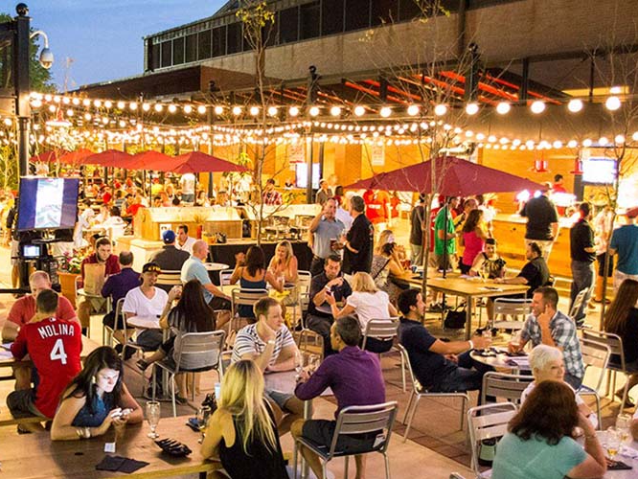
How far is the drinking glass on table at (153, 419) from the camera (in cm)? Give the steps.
Edge pixels: (152, 400), (152, 439)
Real size ≈ 21.7 cm
Size in the image = 439 - 400 = 39 px
Focal length ≈ 830 px
Distance = focal length × real size / size in the image = 830 × 21.7 / 39 = 461.8 cm
